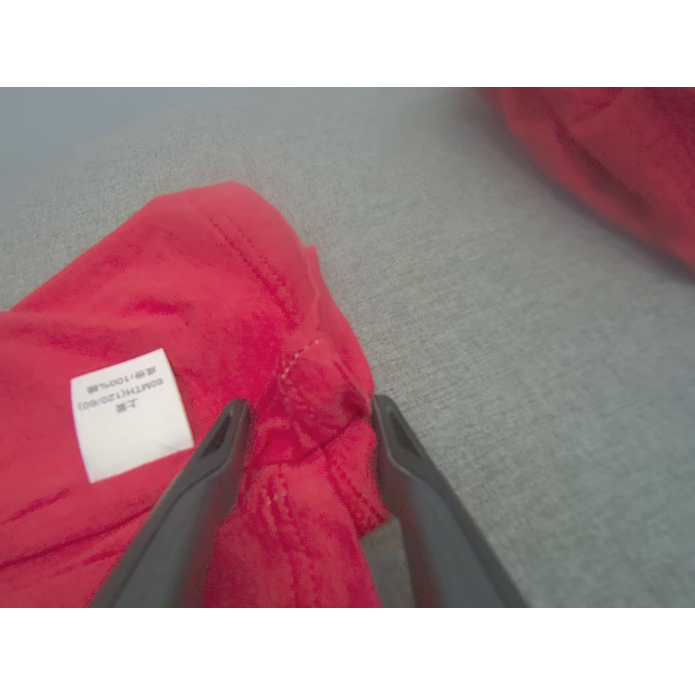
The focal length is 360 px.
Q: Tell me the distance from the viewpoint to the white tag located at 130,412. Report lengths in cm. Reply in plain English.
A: The camera is 8.9 centimetres from the white tag located at 130,412.
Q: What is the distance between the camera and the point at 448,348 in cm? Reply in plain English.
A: Around 10.9 centimetres.
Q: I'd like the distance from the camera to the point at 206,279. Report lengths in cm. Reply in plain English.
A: Close to 11.1 centimetres.
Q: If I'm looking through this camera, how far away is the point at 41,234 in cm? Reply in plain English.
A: About 16.5 centimetres from the camera.
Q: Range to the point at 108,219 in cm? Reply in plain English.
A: 16.4 centimetres or so.
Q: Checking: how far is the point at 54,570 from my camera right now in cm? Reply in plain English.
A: The camera is 7.2 centimetres from the point at 54,570.
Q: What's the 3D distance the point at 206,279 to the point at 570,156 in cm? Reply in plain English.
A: 12.8 centimetres
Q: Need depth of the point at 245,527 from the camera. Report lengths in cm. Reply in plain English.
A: It's about 7.9 centimetres away.
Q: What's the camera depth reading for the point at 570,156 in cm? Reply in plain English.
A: The camera is 13.2 centimetres from the point at 570,156.
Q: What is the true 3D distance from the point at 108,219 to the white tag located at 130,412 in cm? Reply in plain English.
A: I'd say 12.3 centimetres.
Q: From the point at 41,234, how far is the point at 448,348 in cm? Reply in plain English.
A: Close to 20.0 centimetres.
